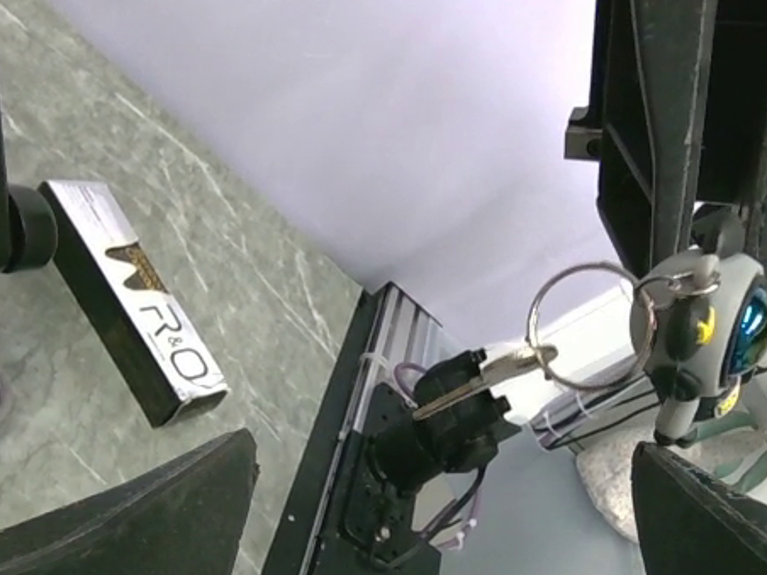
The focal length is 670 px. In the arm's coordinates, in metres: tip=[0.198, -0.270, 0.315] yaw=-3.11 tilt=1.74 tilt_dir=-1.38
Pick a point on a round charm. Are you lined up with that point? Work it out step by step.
Round charm: pixel (699, 328)
Going straight down, the gripper lands at: (441, 452)
Offset right in the image ~ -0.004 m
Offset up in the image ~ -0.021 m, ignoring height (the point only appears above the landing spot because of the viewpoint)
Image right, in the arm's axes = (cos(yaw), sin(yaw)) = (cos(-3.11), sin(-3.11)) = (-1.000, -0.032)
Image up, in the arm's axes = (-sin(yaw), cos(yaw)) = (0.032, -1.000)
Move = offset right * image right + offset up * image up = -0.004 * (-1.000, -0.032) + (-0.021) * (0.032, -1.000) = (0.003, 0.021) m
New position = tip + move = (0.198, -0.270) + (0.003, 0.021) = (0.201, -0.249) m
Distance to move = sqrt(0.003**2 + 0.021**2) = 0.021 m
Lined up (within 0.02 m)? 0.021 >= 0.02, so no
